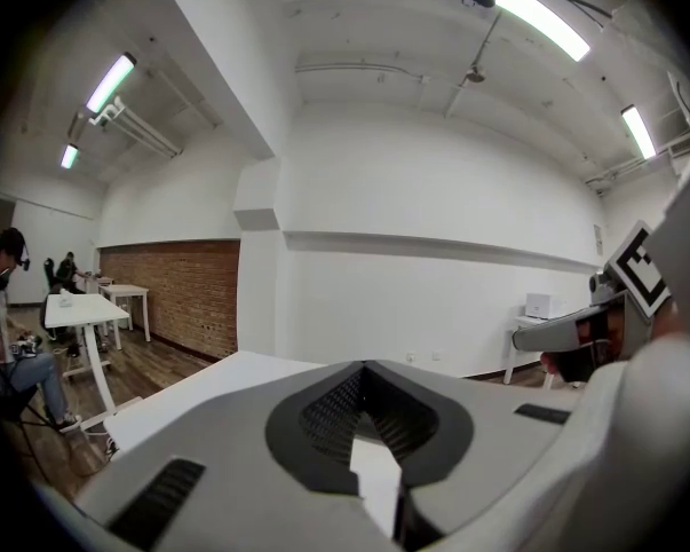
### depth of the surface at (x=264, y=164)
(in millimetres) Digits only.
1227

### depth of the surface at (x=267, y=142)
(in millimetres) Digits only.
1059

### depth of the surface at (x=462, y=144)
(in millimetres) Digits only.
1315

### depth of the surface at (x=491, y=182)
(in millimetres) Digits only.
1295

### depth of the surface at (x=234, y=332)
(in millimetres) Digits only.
1479

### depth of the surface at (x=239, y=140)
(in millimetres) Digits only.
1007

